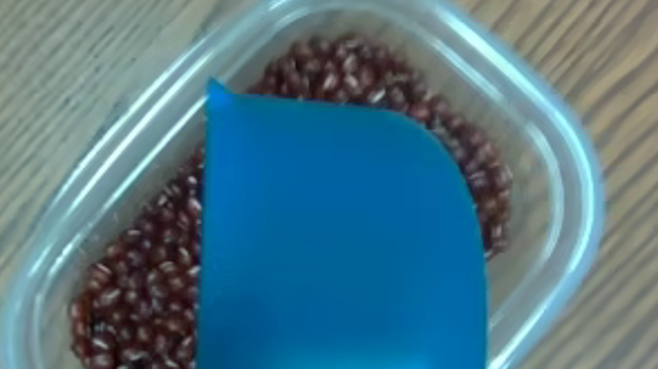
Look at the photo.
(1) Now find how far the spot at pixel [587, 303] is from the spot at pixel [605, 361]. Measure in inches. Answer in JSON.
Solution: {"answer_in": 0.8}
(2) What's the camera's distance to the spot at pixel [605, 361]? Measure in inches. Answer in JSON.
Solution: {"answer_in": 10.8}
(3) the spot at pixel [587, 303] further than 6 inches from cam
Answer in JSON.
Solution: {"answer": true}
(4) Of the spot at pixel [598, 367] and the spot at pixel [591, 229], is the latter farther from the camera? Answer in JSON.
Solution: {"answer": false}
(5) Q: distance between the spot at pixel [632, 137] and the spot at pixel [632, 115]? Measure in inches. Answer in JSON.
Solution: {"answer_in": 0.3}
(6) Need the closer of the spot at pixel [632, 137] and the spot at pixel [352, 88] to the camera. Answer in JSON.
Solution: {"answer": "spot at pixel [352, 88]"}
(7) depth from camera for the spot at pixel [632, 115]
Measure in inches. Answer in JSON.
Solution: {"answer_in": 11.0}
